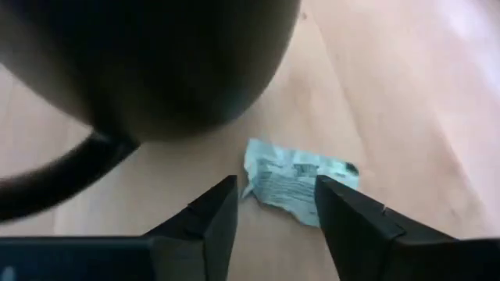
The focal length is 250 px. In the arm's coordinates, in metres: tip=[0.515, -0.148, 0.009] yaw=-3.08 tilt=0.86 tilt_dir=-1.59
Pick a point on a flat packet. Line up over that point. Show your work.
Flat packet: pixel (301, 181)
Where the gripper would land: (274, 186)
Error right in the image ≈ 0.011 m
Error up in the image ≈ 0.003 m
Image right, in the arm's axes = (cos(yaw), sin(yaw)) = (cos(-3.08), sin(-3.08)) = (-0.998, -0.062)
Image up, in the arm's axes = (-sin(yaw), cos(yaw)) = (0.062, -0.998)
Move = error right × image right + error up × image up = 0.011 × (-0.998, -0.062) + 0.003 × (0.062, -0.998) = (-0.011, -0.004) m
Target = tip + move = (0.515, -0.148) + (-0.011, -0.004) = (0.504, -0.152) m
Length of the move = √((-0.011)² + (-0.004)²) = 0.012 m
Already lined up (within 0.02 m)? 0.012 < 0.02, so yes
